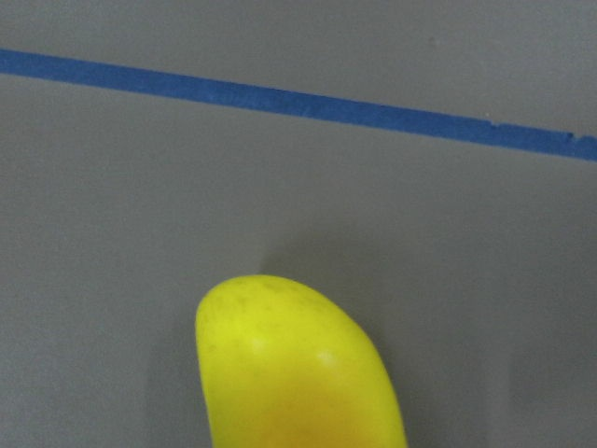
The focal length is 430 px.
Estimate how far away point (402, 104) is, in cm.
17.2
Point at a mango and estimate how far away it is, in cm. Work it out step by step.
Pixel: (295, 375)
Opposite edges: (199, 361), (381, 361)
Size in the image = 381 - 199 = 182 px
Actual size ~ 6.3 cm
Depth = focal length * actual size / size in the image = 430 * 6.3 / 182 = 14.9 cm
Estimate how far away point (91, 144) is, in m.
0.176
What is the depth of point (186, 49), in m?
0.174
